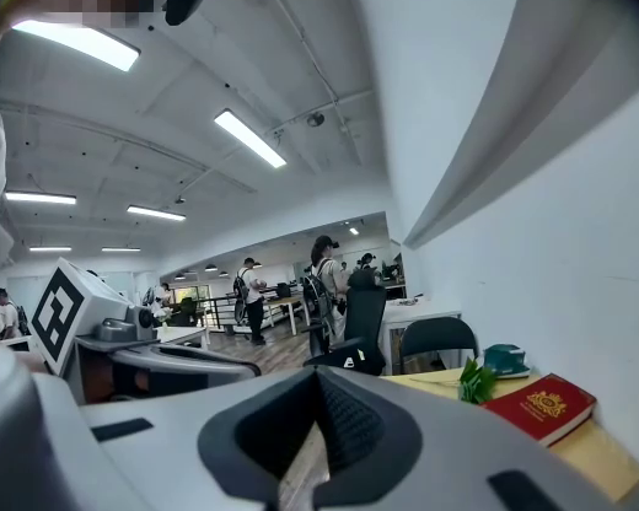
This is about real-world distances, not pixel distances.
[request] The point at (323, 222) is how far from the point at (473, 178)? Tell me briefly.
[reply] Close to 9.9 feet.
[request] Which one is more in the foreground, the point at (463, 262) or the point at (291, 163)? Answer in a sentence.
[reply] The point at (463, 262) sits closer.
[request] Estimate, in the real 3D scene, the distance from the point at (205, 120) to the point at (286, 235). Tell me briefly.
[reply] Somewhere around 8.3 feet.
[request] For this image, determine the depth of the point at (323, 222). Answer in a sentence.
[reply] Its depth is about 12.0 feet.
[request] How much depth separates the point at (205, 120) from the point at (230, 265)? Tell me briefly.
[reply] 9.8 feet more distance.
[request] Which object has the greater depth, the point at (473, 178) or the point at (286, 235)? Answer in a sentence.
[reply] The farther one is the point at (286, 235).
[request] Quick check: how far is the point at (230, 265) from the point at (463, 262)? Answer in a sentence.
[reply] I get 17.4 feet.
